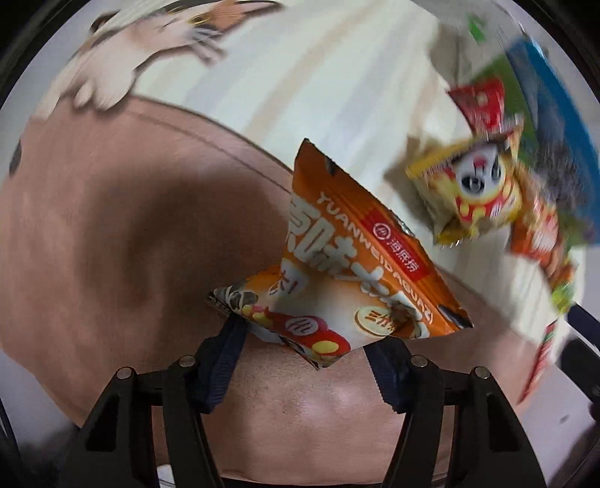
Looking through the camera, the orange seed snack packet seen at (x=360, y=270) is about 6 centimetres away.
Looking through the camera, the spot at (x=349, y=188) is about 6 centimetres away.
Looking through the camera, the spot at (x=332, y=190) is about 6 centimetres away.
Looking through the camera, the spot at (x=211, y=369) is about 7 centimetres away.
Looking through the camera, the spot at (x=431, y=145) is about 16 centimetres away.
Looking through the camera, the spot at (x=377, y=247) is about 6 centimetres away.
